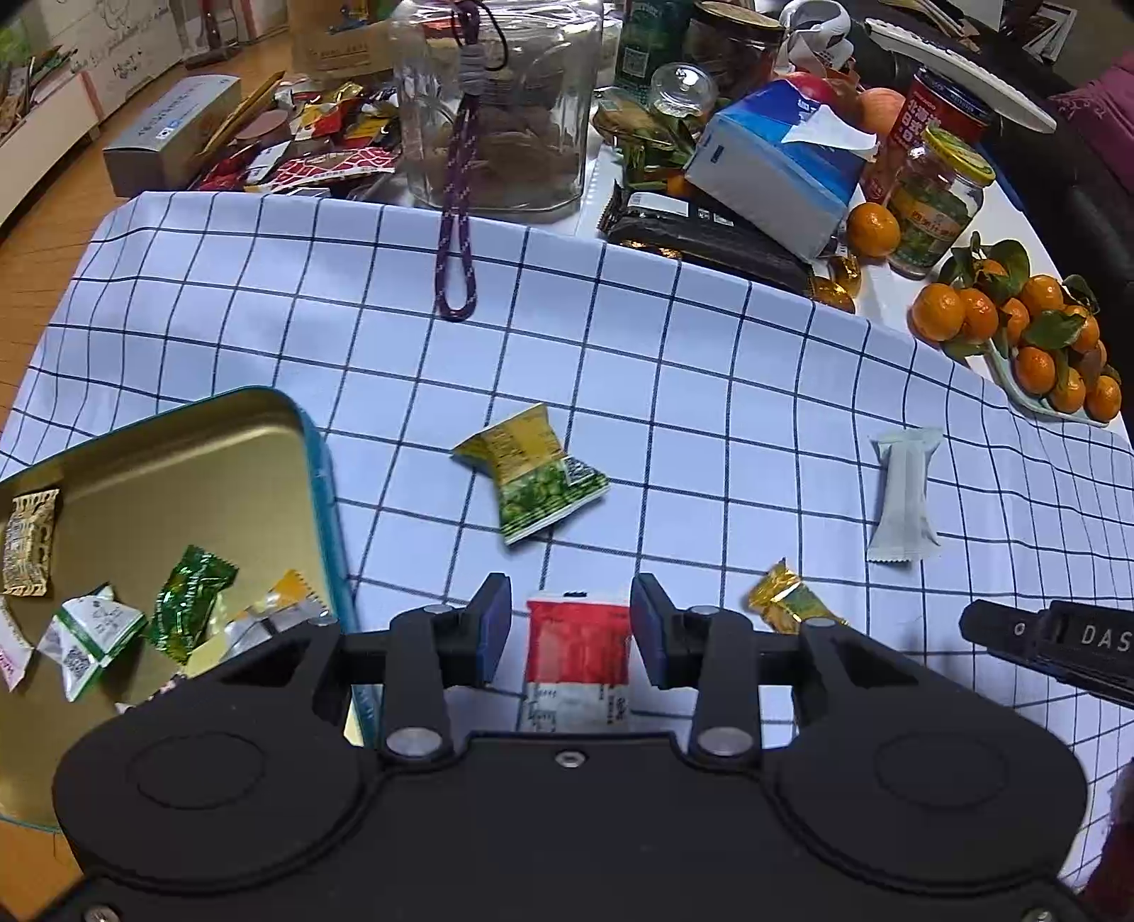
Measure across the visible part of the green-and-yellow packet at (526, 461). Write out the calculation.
Actual span ~ 5.0 cm
Endpoints: (502, 421), (561, 519)
Apparent span = sqrt((561 - 502)**2 + (519 - 421)**2) = 114 px
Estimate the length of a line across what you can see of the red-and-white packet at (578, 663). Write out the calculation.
Actual span ~ 4.2 cm
Endpoints: (526, 663), (628, 664)
Apparent span = sqrt((628 - 526)**2 + (664 - 663)**2) = 102 px
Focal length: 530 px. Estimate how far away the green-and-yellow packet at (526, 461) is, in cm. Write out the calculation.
Depth = focal length * actual span / apparent span = 530 * 5.0 / 114 = 23.2 cm
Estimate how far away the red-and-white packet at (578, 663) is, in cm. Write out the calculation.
Depth = focal length * actual span / apparent span = 530 * 4.2 / 102 = 21.8 cm
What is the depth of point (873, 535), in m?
0.250
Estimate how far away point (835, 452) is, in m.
0.270
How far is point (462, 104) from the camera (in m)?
0.208
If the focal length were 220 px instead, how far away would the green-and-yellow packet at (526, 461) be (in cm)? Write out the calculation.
Depth = focal length * actual span / apparent span = 220 * 5.0 / 114 = 9.6 cm
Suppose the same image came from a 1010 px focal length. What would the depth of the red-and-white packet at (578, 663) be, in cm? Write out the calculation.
Depth = focal length * actual span / apparent span = 1010 * 4.2 / 102 = 41.6 cm
